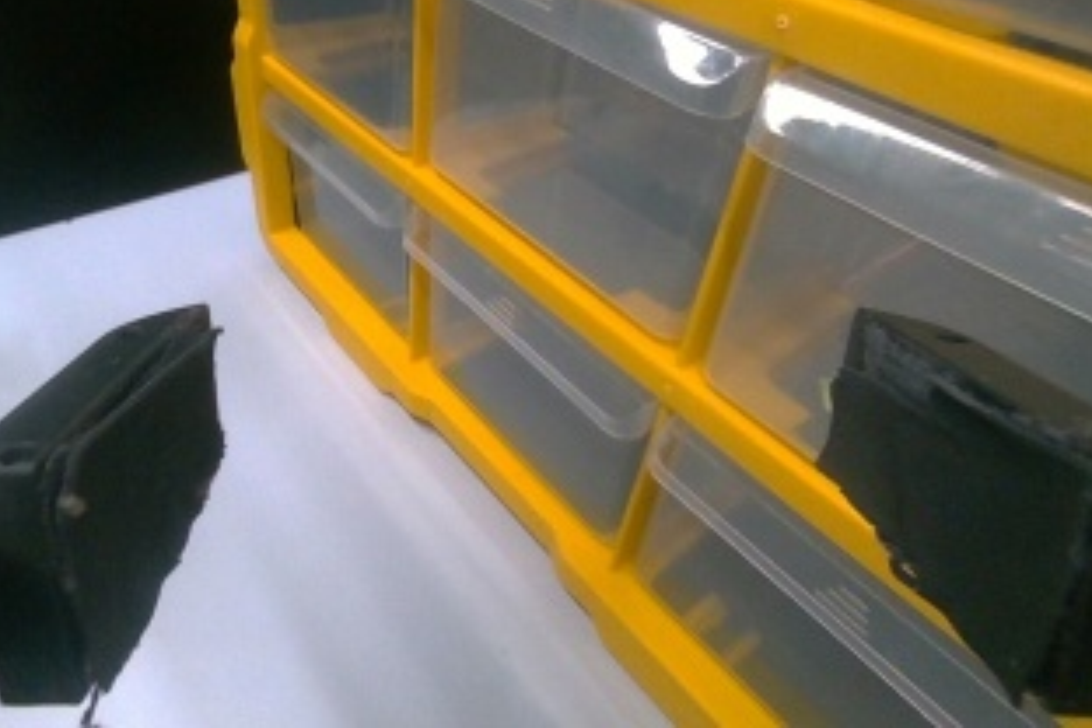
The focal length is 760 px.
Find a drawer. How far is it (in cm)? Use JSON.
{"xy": [586, 404], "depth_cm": 22.0}
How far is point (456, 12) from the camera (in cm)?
22.6
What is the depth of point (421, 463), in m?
0.320
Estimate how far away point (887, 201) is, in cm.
13.0
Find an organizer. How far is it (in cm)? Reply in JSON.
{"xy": [593, 96], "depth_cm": 19.3}
